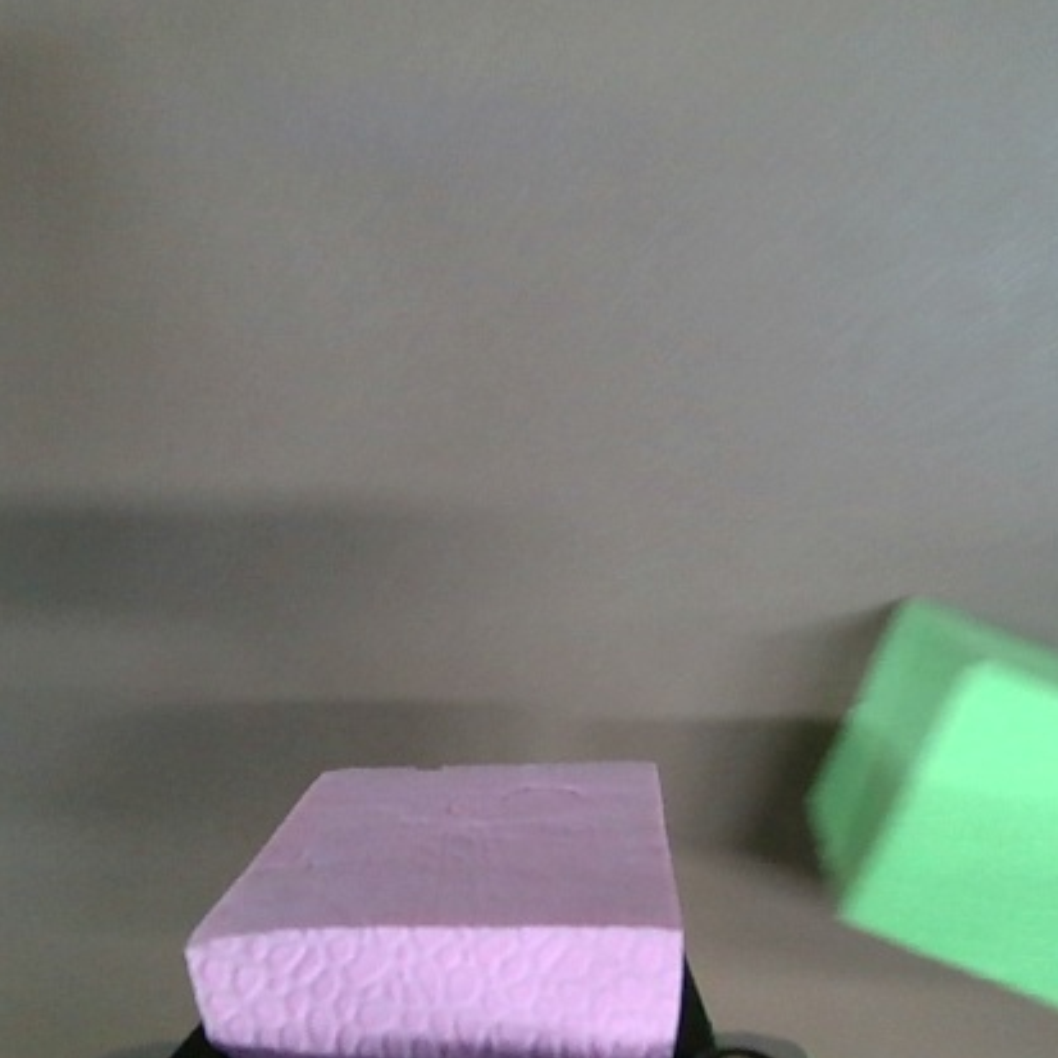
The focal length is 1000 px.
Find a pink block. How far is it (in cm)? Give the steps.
Location: (436, 974)
Edges: (198, 993), (680, 993)
Apparent size = 680 - 198 = 482 px
Physical size ≈ 5.7 cm
Distance = focal length × physical size / apparent size = 1000 × 5.7 / 482 = 11.8 cm
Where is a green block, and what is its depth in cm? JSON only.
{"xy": [1028, 821], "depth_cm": 19.3}
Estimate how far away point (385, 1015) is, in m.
0.12
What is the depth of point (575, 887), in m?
0.12
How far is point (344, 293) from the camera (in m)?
0.24
